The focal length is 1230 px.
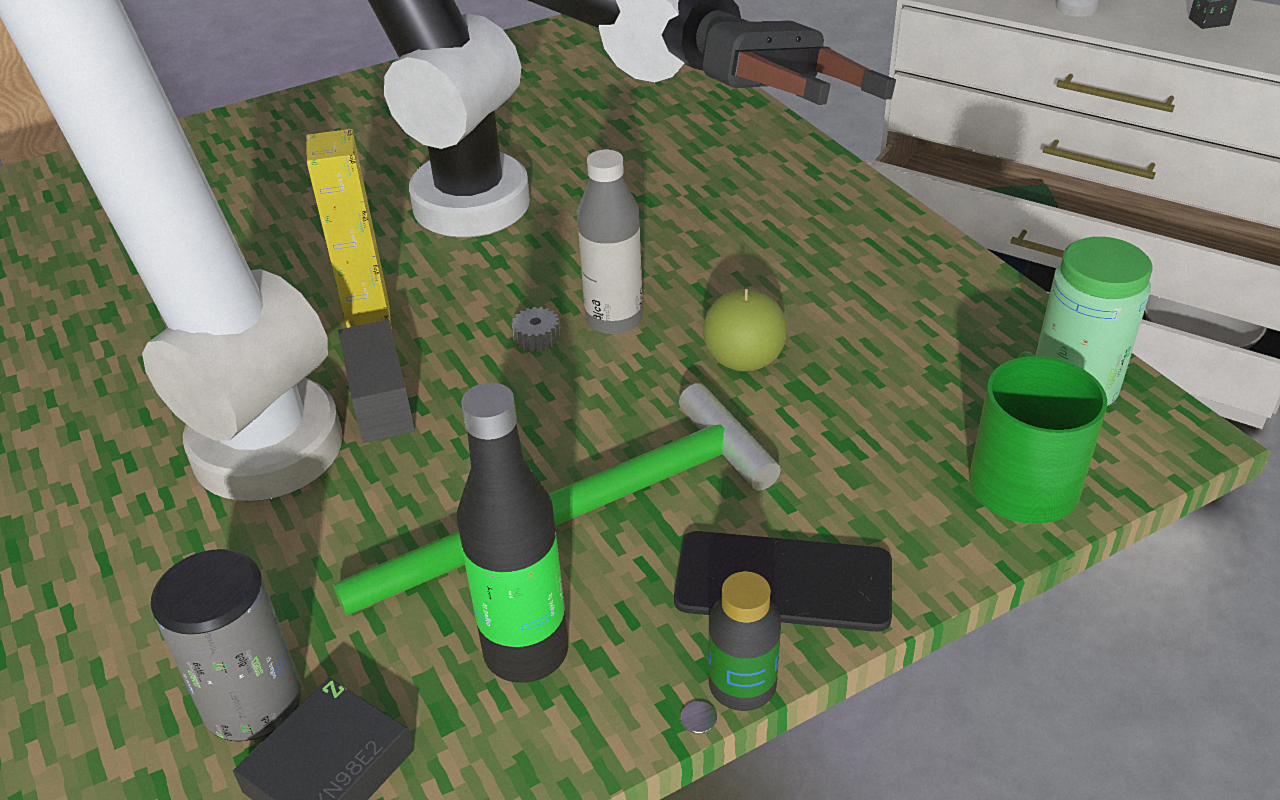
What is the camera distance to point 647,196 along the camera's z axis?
4.219 ft

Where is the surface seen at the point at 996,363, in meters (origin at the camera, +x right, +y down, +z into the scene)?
(0.309, -0.032, 1.070)

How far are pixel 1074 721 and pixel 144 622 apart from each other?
115.4 centimetres

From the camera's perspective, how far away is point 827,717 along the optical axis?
62.04 inches

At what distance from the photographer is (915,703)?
158.7cm

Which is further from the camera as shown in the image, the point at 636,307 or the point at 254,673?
the point at 636,307

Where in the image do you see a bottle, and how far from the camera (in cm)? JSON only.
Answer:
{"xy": [744, 643], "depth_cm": 77.1}

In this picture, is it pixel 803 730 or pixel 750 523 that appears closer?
pixel 750 523

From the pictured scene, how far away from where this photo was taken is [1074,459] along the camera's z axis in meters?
0.89

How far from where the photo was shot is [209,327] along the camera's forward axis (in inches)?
35.24

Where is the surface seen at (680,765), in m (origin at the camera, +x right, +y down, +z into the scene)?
(0.026, 0.234, 0.789)

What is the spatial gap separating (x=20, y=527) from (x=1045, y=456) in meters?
0.78

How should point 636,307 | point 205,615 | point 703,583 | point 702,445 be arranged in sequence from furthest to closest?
point 636,307 → point 702,445 → point 703,583 → point 205,615

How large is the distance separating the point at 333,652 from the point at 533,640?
0.15 m

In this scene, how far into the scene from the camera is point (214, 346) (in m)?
0.89

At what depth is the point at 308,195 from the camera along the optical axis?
51.52 inches

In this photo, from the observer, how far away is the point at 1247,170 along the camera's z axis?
1.75m

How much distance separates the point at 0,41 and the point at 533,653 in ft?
4.91

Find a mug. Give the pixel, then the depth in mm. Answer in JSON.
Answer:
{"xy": [1030, 456], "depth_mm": 887}
